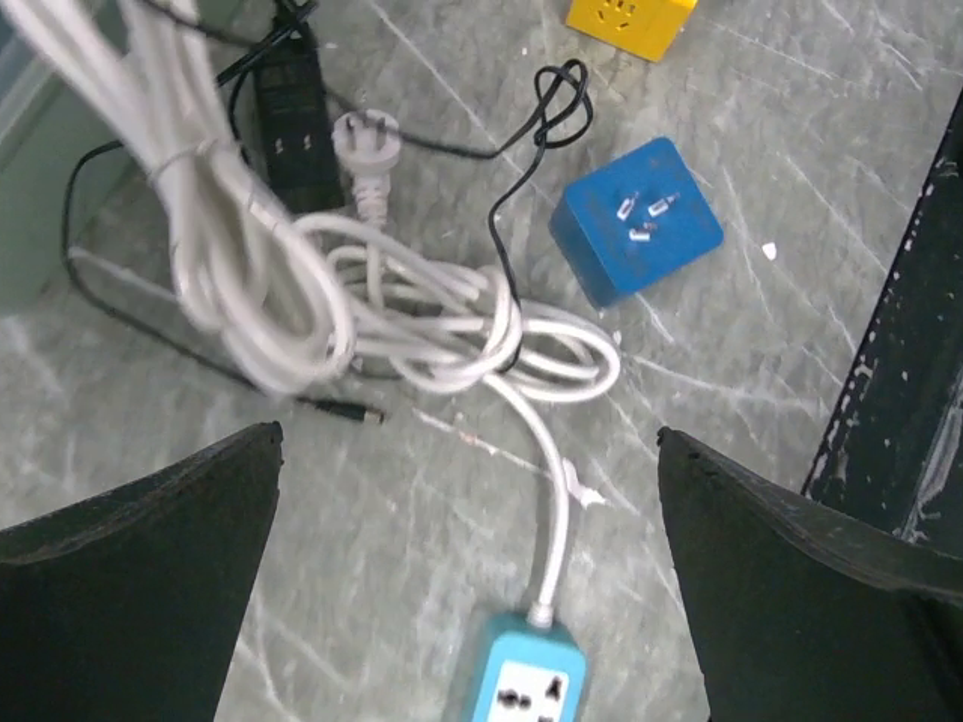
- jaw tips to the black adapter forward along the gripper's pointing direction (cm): 18.7
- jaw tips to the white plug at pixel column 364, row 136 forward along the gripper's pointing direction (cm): 19.8
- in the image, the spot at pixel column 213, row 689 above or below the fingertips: below
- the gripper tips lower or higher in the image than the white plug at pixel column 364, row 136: lower
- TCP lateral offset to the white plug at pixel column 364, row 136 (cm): left: 5.7
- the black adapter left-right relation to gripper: left
